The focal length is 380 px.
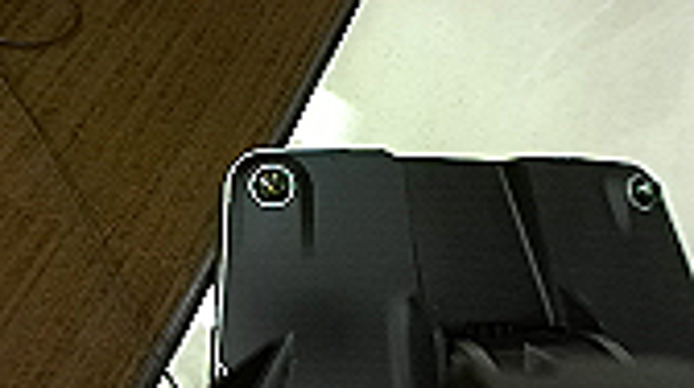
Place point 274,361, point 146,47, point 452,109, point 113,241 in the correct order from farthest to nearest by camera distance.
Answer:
1. point 452,109
2. point 146,47
3. point 113,241
4. point 274,361

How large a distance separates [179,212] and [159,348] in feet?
0.766

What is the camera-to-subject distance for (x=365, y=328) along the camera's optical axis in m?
0.404

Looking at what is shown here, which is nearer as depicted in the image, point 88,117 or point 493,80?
point 88,117

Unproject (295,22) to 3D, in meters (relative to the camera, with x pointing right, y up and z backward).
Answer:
(-0.115, 0.383, -0.835)

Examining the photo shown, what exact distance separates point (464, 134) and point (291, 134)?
39.4cm

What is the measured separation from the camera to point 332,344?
1.290ft

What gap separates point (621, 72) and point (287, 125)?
902 mm

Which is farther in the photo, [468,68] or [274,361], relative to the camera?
[468,68]

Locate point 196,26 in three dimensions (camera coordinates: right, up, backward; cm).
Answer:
(-31.6, 35.2, -78.7)

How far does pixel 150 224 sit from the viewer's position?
67.2 cm

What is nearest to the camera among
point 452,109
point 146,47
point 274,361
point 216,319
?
point 274,361

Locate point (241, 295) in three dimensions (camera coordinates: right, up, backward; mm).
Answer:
(-112, -108, -399)

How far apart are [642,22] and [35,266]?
1.524 m

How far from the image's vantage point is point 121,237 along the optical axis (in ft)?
2.163

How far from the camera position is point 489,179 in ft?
1.793

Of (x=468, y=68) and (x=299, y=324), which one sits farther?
(x=468, y=68)

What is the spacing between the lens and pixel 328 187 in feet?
1.498

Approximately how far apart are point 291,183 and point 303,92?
1.333 feet

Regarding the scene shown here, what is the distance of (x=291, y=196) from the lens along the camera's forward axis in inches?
17.41

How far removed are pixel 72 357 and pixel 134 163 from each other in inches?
13.29

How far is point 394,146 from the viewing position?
2.664 ft

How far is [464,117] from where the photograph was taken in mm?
869
